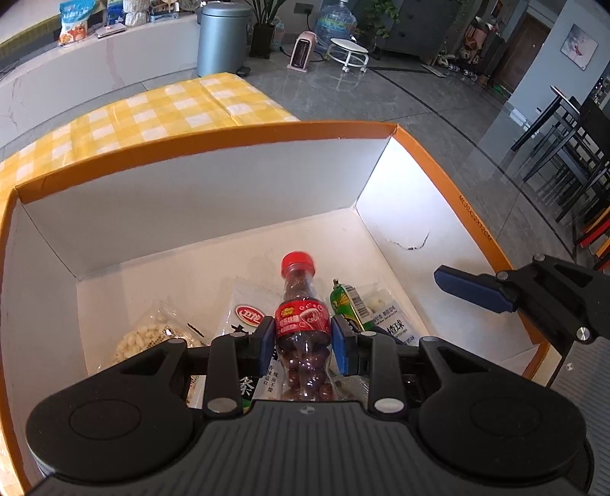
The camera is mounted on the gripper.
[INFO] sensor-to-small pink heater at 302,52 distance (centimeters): 131.1
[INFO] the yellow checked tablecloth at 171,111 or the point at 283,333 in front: point at 283,333
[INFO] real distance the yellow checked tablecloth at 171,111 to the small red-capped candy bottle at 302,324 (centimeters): 35.8
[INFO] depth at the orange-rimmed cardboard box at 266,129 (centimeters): 16.4
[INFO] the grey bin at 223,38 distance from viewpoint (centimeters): 100.0
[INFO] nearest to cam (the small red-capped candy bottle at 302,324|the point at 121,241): small red-capped candy bottle at 302,324
